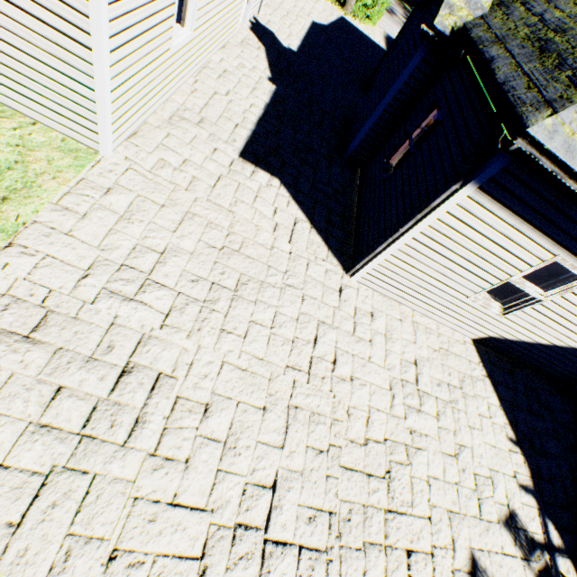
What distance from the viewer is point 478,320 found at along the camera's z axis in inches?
247

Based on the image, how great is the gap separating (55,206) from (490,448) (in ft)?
27.5

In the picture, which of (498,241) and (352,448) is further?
(498,241)

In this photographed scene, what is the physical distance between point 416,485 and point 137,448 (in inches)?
160

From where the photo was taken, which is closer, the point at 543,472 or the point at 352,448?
the point at 352,448

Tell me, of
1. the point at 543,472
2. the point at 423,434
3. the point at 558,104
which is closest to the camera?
the point at 558,104

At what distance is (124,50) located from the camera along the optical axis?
12.7 ft

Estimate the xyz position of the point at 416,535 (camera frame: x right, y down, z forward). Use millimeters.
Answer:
(1820, 3505, 4086)

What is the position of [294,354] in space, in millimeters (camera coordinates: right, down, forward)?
(92, 1045, 4551)

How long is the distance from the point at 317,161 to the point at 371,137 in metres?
1.59

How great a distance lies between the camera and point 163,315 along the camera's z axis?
155 inches

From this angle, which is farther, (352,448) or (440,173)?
(440,173)

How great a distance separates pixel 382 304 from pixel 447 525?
12.1 feet

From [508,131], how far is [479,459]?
5.38 m

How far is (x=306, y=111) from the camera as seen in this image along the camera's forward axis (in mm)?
8484

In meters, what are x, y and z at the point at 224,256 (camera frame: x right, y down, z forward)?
(-1.06, -0.54, 4.82)

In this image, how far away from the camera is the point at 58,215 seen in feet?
12.8

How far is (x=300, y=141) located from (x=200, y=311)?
564 centimetres

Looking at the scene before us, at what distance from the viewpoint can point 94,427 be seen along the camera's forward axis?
10.1 feet

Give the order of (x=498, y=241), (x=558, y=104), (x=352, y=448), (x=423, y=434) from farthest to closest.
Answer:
(x=423, y=434)
(x=498, y=241)
(x=352, y=448)
(x=558, y=104)

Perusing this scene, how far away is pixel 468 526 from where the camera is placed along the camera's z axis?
14.9 ft

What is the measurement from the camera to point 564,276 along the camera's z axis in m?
5.29

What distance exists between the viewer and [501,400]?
20.8 feet
